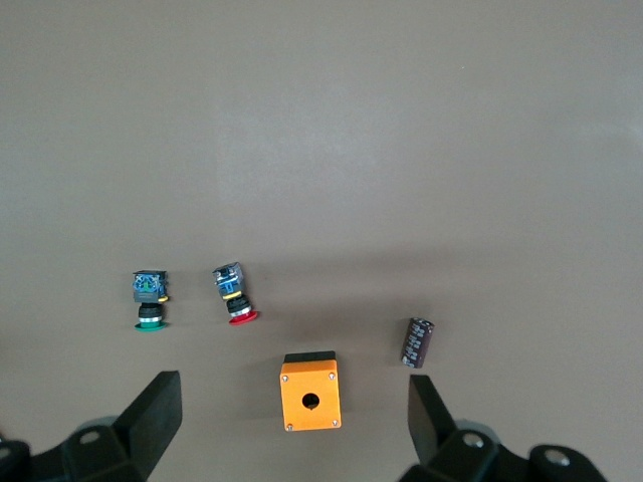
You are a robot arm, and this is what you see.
Width of the component at (x=308, y=374) please.

71 mm.

What distance is the component at (x=308, y=374) from the camera at?

483 mm.

